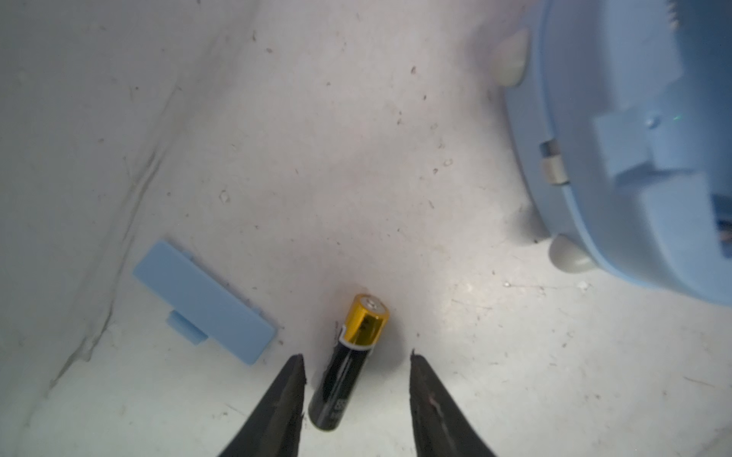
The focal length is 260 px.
**Question:** Compute the left/right, up/down and forward/back components of the move to the battery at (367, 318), in the hand frame. (Unit: cm)
**Answer:** 0.2 centimetres right, 2.1 centimetres up, 0.4 centimetres forward.

